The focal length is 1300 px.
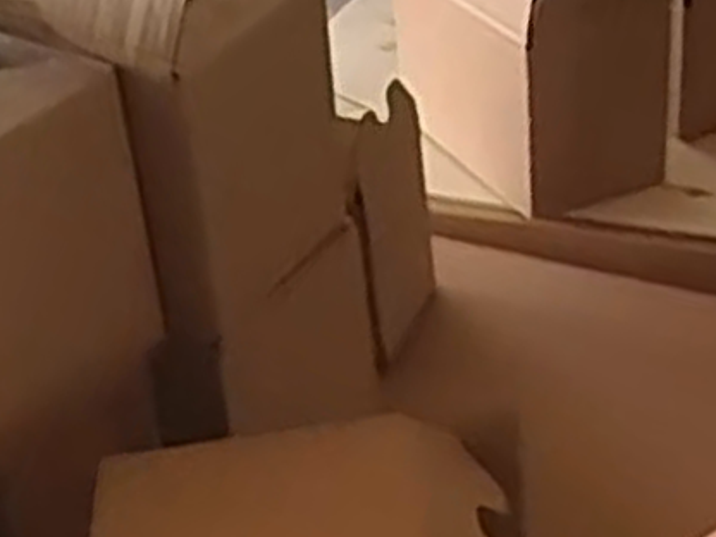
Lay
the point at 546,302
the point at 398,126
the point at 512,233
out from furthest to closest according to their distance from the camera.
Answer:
the point at 512,233
the point at 546,302
the point at 398,126

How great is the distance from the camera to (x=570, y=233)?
1.06 metres

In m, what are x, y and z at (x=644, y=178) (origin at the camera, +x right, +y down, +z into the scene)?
(0.243, -0.076, 1.084)

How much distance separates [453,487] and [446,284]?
0.45 meters

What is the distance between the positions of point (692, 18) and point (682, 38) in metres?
0.02

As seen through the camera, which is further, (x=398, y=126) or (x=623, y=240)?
(x=623, y=240)

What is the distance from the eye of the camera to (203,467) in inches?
22.22

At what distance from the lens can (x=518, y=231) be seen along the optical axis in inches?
42.46

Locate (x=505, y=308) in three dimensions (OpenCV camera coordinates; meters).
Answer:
(0.111, 0.030, 0.973)

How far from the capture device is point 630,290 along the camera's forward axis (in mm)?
983

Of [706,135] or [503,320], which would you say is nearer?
[503,320]

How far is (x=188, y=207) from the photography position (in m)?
0.66

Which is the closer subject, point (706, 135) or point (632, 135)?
point (632, 135)

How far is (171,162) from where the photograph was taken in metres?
0.64

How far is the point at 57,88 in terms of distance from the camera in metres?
0.61

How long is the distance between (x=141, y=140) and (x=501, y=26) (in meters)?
0.49

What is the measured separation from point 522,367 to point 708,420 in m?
0.14

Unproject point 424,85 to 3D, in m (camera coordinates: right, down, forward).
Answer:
(0.061, -0.169, 1.190)

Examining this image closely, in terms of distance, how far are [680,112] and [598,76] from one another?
8.04 inches

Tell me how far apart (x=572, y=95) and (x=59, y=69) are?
0.51 metres

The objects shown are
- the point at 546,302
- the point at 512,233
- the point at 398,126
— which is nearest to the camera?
the point at 398,126

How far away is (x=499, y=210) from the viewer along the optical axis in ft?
3.66

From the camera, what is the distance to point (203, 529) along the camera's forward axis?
53.3 cm
